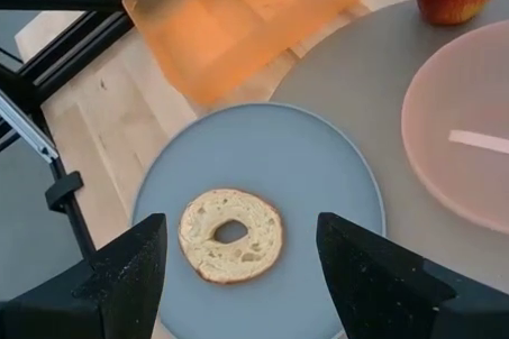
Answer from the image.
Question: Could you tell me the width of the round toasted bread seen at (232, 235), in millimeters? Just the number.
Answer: 106

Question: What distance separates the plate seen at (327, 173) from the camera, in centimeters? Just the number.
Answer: 36.2

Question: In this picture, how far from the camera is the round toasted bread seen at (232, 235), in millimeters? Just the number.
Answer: 375

